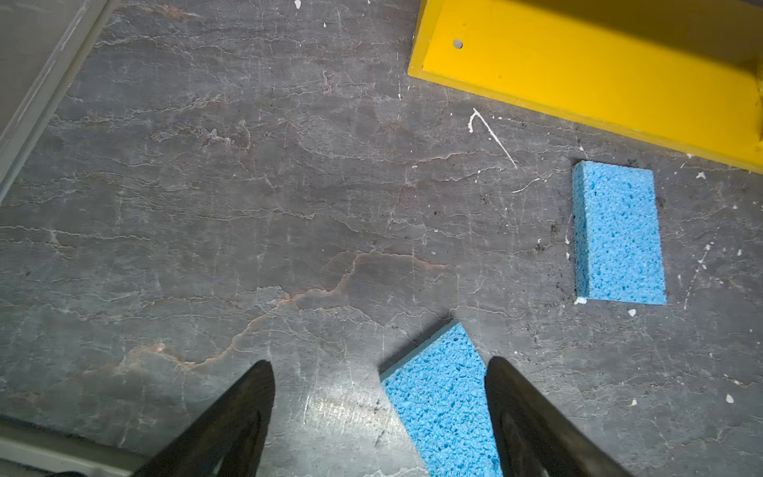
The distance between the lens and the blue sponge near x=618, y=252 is 24.3 centimeters.
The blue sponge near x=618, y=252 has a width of 8.0 centimeters.
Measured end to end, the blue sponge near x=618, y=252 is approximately 12.0 centimeters.
